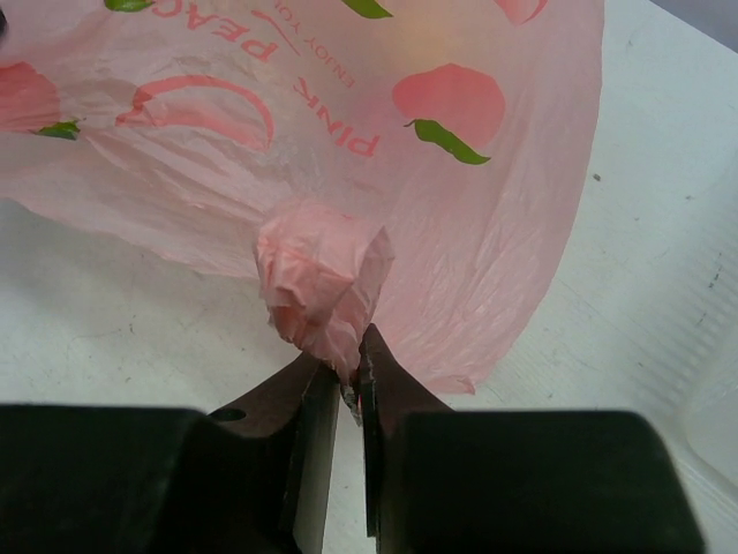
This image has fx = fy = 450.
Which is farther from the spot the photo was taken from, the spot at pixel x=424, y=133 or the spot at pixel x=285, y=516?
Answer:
spot at pixel x=424, y=133
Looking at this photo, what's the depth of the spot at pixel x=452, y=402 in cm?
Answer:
28.5
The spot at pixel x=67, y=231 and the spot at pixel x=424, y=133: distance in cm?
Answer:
25.5
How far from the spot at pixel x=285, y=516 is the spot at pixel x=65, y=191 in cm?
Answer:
22.1
